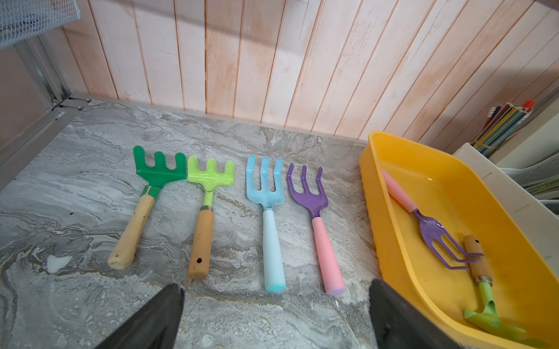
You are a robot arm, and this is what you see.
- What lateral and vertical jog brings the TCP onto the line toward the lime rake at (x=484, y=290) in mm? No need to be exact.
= 316 to the right, 184 down
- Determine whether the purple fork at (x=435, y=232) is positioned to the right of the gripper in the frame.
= yes
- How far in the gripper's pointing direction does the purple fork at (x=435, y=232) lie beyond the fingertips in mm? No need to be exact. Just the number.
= 205
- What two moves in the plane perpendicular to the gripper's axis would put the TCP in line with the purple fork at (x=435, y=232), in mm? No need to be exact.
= 285 to the right, 147 down
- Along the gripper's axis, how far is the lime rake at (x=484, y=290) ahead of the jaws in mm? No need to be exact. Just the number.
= 128
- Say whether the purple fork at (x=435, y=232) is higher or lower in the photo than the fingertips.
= higher
